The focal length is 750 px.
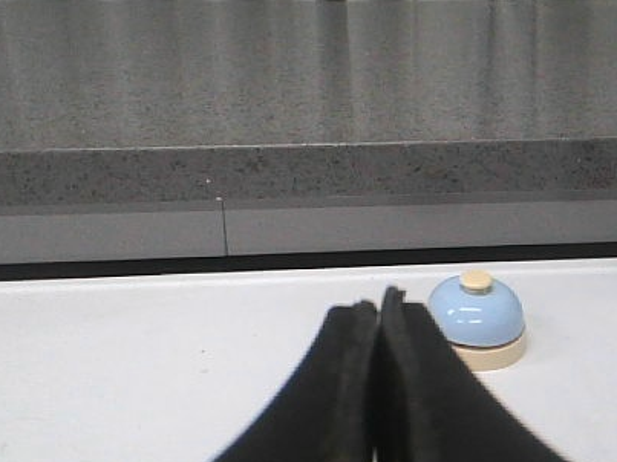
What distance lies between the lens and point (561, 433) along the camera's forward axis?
0.384 meters

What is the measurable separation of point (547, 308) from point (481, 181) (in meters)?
0.097

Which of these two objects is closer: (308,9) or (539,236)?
(539,236)

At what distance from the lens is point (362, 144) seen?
506 millimetres

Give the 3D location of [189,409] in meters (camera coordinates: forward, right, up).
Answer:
(0.419, -0.063, -0.095)

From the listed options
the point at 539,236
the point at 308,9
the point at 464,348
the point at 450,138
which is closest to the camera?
the point at 464,348

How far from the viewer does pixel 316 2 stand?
1084 millimetres

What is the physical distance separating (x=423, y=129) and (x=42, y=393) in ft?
0.963

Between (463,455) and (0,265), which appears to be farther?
(0,265)

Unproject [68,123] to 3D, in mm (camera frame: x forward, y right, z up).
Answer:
(568, -176, 80)

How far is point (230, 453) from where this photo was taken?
0.258 feet

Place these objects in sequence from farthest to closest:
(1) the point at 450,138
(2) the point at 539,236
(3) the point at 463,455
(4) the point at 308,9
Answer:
(4) the point at 308,9
(2) the point at 539,236
(1) the point at 450,138
(3) the point at 463,455

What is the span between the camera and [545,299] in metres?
0.499

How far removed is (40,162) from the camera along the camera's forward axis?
51.5 centimetres

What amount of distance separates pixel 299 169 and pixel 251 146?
36mm

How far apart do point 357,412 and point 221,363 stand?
1.228ft

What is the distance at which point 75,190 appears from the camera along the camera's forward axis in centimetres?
52.4

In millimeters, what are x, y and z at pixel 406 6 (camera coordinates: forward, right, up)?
(1017, 135, 311)

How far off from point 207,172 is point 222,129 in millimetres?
44

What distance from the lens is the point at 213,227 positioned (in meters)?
0.547

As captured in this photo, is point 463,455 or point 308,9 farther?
point 308,9

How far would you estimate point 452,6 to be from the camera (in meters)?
1.006

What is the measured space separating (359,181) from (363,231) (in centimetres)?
4.8
